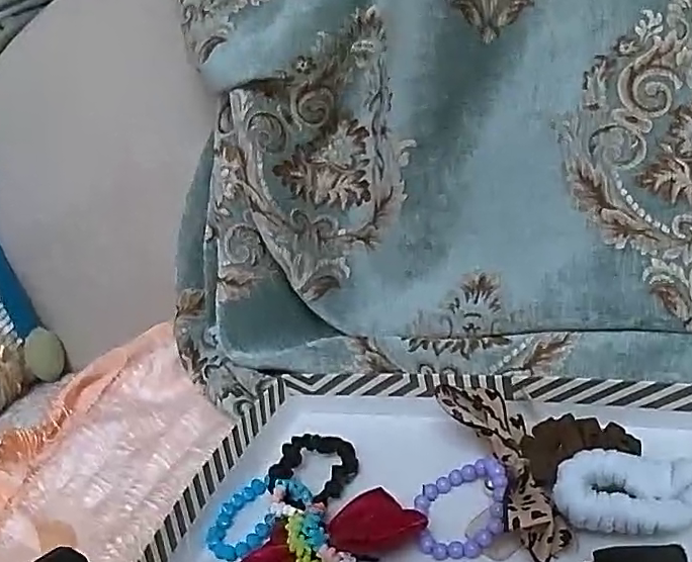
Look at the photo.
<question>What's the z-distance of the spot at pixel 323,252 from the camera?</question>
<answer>Maybe 54.2 centimeters.</answer>
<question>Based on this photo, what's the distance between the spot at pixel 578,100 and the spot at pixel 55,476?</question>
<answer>Best guess: 53.7 centimeters.</answer>
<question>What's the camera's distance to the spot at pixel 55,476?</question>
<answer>The spot at pixel 55,476 sits about 51.9 centimeters away.</answer>
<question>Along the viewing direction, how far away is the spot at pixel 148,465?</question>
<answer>The spot at pixel 148,465 sits about 49.2 centimeters away.</answer>
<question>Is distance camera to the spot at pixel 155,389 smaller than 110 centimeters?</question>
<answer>yep</answer>
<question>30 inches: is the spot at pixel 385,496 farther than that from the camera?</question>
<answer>nope</answer>
